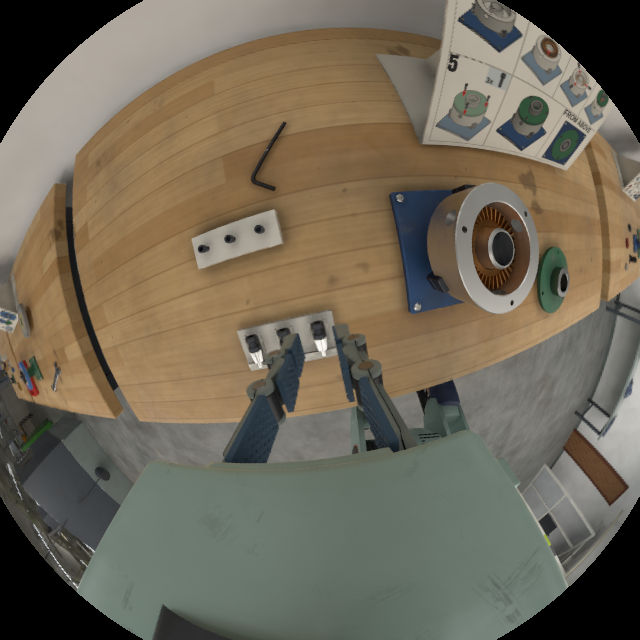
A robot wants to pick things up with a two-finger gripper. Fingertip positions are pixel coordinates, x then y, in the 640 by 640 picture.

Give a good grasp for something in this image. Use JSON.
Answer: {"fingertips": [[231, 216], [243, 264]]}

